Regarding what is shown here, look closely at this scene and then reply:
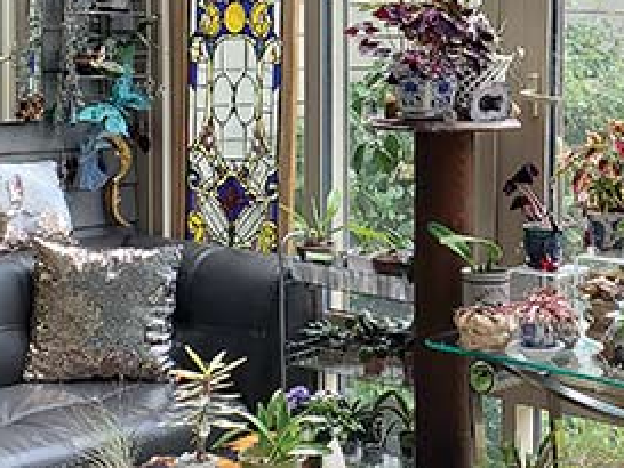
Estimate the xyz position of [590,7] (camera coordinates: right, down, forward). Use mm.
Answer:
(769, -624, 3885)

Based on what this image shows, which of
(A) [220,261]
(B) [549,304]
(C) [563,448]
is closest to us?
(B) [549,304]

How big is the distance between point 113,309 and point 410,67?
160 centimetres

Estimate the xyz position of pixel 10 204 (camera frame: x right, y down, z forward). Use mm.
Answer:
(-969, -99, 4745)

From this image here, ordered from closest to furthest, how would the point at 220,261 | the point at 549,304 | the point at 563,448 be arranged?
the point at 549,304, the point at 563,448, the point at 220,261

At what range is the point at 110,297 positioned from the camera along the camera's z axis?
4487mm

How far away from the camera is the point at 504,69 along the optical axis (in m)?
3.34

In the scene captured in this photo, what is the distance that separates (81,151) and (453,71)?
2118mm

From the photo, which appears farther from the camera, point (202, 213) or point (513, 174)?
point (202, 213)

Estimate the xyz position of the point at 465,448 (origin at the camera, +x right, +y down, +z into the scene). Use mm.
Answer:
(364, 509, 3406)

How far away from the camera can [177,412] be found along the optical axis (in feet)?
14.0

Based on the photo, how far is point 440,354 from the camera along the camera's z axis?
11.1ft

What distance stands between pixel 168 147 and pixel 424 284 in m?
1.96

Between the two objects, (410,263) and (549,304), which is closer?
(549,304)

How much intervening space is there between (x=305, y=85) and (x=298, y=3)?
10.7 inches

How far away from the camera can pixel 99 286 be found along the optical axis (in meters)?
4.50

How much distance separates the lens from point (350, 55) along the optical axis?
15.1ft

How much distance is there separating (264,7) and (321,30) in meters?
0.28

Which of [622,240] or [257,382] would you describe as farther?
[257,382]

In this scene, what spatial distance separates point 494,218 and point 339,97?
30.6 inches

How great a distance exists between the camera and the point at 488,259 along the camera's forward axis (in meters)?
3.40

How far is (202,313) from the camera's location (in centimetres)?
466

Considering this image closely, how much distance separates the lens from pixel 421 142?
335 centimetres
